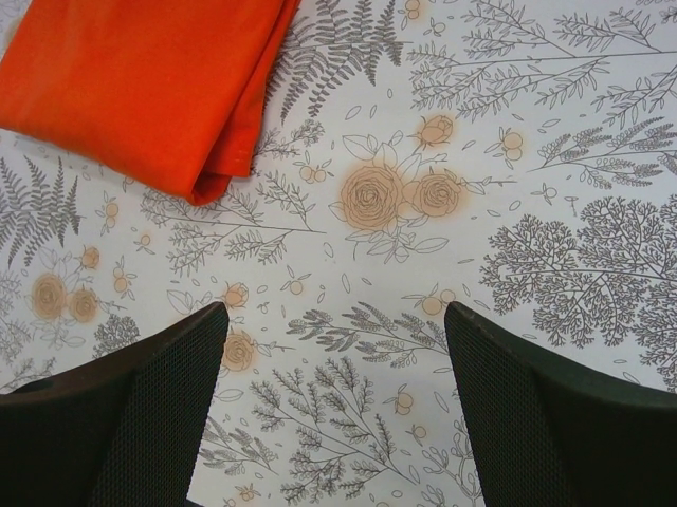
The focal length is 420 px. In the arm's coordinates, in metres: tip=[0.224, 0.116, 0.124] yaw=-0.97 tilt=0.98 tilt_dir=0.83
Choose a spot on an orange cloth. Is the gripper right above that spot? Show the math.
Orange cloth: at (146, 87)
Going straight down, the gripper lands at: (397, 301)
Error right in the image ≈ -0.161 m
Error up in the image ≈ 0.144 m
Image right, in the arm's axes = (cos(yaw), sin(yaw)) = (cos(-0.97), sin(-0.97)) = (0.565, -0.825)
Image up, in the arm's axes = (-sin(yaw), cos(yaw)) = (0.825, 0.565)
Move = error right · image right + error up · image up = -0.161 · (0.565, -0.825) + 0.144 · (0.825, 0.565) = (0.028, 0.214) m
New position = tip + move = (0.224, 0.116) + (0.028, 0.214) = (0.252, 0.330) m
Length of the move = √(0.028² + 0.214²) = 0.216 m
Lined up (within 0.02 m)? 0.216 ≥ 0.02, so no
